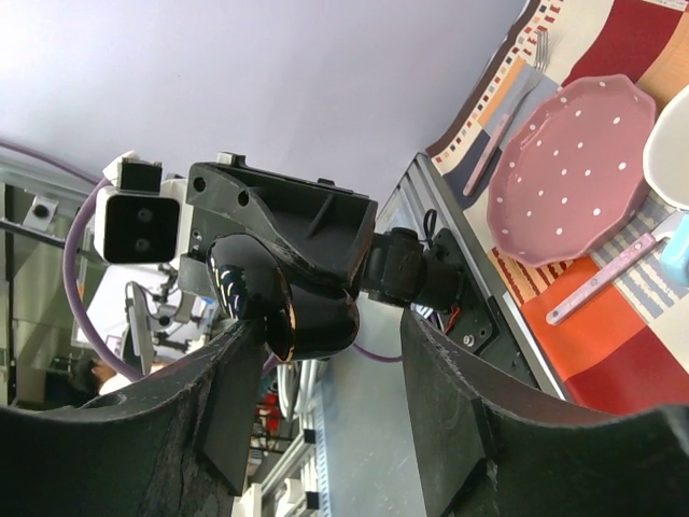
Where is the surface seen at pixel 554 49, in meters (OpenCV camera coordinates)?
(0.254, -0.256, 0.502)

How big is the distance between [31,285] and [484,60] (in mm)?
4026

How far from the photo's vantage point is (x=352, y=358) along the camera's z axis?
789 mm

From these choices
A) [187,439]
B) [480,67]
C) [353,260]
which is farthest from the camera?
[480,67]

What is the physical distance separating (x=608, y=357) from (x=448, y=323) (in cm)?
21.6

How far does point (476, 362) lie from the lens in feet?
0.319

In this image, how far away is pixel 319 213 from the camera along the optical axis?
7.73 inches

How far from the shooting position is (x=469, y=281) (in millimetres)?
524

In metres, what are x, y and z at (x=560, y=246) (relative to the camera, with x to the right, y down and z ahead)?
(0.211, -0.016, 0.410)

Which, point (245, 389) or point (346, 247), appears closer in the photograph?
point (245, 389)

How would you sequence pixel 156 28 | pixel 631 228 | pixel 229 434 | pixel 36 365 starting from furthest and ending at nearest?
1. pixel 36 365
2. pixel 156 28
3. pixel 631 228
4. pixel 229 434

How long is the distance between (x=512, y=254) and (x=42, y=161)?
754 millimetres

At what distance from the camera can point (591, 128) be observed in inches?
16.23

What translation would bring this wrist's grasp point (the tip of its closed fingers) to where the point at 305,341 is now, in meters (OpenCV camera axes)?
(-0.009, 0.005, -0.016)

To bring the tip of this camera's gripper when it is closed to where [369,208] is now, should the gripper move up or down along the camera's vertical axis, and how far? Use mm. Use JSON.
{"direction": "up", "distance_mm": 46}

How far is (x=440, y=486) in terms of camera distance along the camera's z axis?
0.084 meters

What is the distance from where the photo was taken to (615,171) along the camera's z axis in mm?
375

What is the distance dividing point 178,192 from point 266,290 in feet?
0.479

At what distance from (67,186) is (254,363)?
2.557ft

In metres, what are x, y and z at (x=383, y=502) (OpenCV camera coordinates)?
(0.054, 0.329, 0.572)

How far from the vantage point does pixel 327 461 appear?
2.509 feet

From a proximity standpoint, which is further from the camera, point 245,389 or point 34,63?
point 34,63

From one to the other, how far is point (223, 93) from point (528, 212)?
0.485m

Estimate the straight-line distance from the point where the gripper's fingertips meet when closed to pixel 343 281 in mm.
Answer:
14

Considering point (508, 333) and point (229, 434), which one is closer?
point (229, 434)

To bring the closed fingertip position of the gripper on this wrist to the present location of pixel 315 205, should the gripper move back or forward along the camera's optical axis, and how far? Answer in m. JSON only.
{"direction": "forward", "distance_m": 0.066}

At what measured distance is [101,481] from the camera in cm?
4.9
